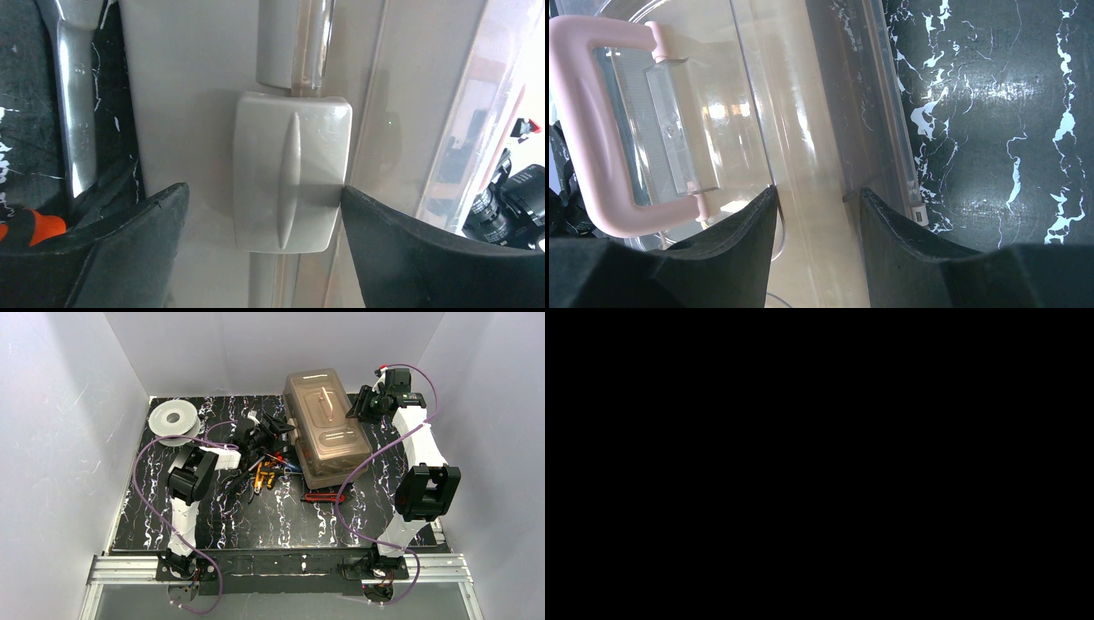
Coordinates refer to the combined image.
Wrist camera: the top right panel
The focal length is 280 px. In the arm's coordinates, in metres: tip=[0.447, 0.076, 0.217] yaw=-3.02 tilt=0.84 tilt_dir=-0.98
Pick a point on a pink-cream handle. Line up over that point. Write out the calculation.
Pink-cream handle: at (574, 128)
Where the gripper would land: (818, 192)
Offset right in the picture ≈ -0.126 m
Offset up in the picture ≈ 0.035 m
Picture right, in the arm's axes = (cos(yaw), sin(yaw)) = (cos(-3.02), sin(-3.02)) = (-0.993, -0.121)
Picture up, in the arm's axes = (-sin(yaw), cos(yaw)) = (0.121, -0.993)
Move = offset right * picture right + offset up * picture up = -0.126 * (-0.993, -0.121) + 0.035 * (0.121, -0.993) = (0.129, -0.020) m
Target = tip + move = (0.447, 0.076) + (0.129, -0.020) = (0.576, 0.056) m
Distance to move = sqrt(0.129^2 + (-0.020)^2) = 0.131 m
Lined up already (within 0.02 m)? 0.131 >= 0.02, so no
